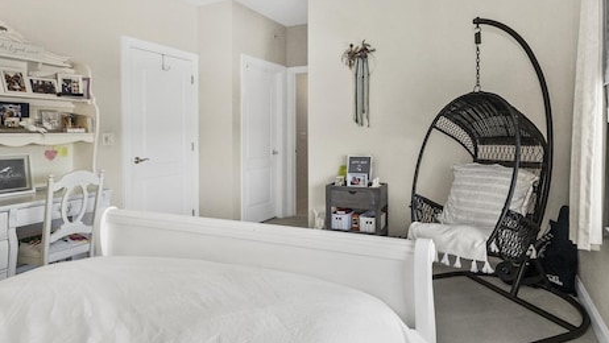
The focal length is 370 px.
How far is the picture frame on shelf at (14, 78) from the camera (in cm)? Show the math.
Opposite edges: (2, 80), (26, 80)
True span ≈ 16.6 cm
Span in the image = 26 − 2 = 24 px
Depth = focal length × true span / span in the image = 370 × 16.6 / 24 = 255.9 cm
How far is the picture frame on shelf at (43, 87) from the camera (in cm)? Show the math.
Opposite edges: (29, 84), (56, 87)
True span ≈ 19.9 cm
Span in the image = √((56 − 29)² + (87 − 84)²) = 27 px
Depth = focal length × true span / span in the image = 370 × 19.9 / 27 = 272.7 cm
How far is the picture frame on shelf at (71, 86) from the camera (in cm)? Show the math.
Opposite edges: (58, 84), (84, 84)
True span ≈ 20.8 cm
Span in the image = 84 − 58 = 26 px
Depth = focal length × true span / span in the image = 370 × 20.8 / 26 = 296.0 cm
